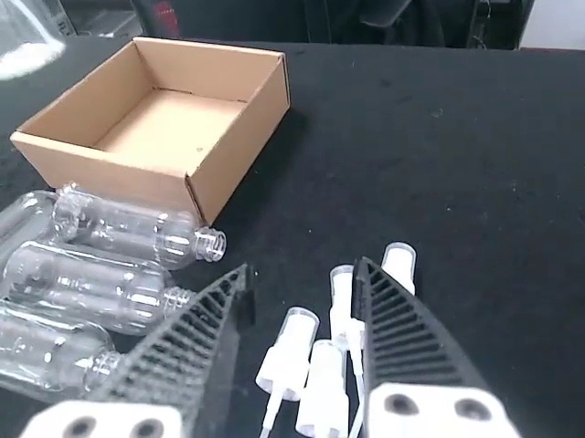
Compute the depth of the point at x=379, y=204 in camera coordinates. Give it in centimetres. Answer: 28.2 centimeters
Where along the depth axis is the point at x=77, y=260, counting from the camera (centimetres)? Answer: 25.2 centimeters
Work out how far the point at x=218, y=222 is from the camera's viewpoint. Give it in centimetres. Answer: 28.5 centimeters
Estimate the distance that separates the point at x=565, y=279 and the point at x=379, y=204. Give it in centimetres. Answer: 11.4 centimeters
Tell which is farther away: the point at x=311, y=199 or the point at x=365, y=281. Answer: The point at x=311, y=199
what depth is the point at x=565, y=279 at
Give it in centimetres. Answer: 23.5 centimeters
